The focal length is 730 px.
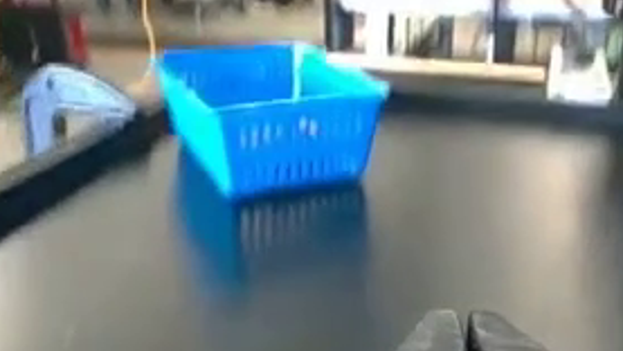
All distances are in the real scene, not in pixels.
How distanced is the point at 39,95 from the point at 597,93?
0.427 meters

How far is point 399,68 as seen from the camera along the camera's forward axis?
0.707m

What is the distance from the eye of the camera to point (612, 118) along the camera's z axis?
550 mm

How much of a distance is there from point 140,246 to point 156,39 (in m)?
4.499

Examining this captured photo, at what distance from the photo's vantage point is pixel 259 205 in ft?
1.395

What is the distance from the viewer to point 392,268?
350 mm

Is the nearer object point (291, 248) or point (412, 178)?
point (291, 248)

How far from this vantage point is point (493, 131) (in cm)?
54.3

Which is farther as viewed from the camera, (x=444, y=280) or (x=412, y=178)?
(x=412, y=178)

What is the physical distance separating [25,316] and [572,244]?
26.1 centimetres

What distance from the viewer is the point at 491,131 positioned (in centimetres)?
54.3

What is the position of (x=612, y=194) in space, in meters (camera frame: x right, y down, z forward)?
(0.184, 0.011, 0.426)

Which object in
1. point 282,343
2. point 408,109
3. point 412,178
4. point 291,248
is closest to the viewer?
point 282,343

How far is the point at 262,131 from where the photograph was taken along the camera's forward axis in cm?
41.9

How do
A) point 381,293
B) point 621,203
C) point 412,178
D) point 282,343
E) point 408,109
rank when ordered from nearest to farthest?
1. point 282,343
2. point 381,293
3. point 621,203
4. point 412,178
5. point 408,109

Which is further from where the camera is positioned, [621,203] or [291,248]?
[621,203]

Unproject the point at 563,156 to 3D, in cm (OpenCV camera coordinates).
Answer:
(17.6, -1.3, 49.2)

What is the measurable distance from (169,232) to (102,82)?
0.186 meters

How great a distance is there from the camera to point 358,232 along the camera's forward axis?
15.23 inches

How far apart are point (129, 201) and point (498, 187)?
0.220m

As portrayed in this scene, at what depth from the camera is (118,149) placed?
1.696 ft

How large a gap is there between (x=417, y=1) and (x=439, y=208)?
1274 millimetres

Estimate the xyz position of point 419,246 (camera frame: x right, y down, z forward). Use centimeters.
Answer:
(5.6, 3.7, 37.0)
